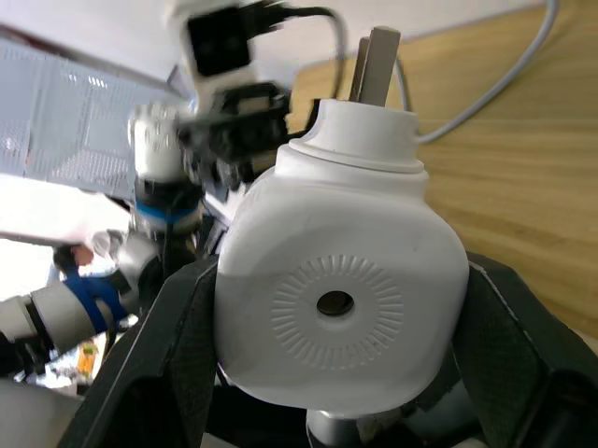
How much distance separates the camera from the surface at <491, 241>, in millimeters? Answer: 311 mm
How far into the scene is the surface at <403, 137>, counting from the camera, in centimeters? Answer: 7.9 cm
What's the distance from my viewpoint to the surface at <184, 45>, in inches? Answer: 8.3 in
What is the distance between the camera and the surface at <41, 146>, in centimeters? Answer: 123.0 cm
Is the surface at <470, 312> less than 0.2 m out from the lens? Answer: yes
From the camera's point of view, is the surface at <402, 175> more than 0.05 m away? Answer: yes
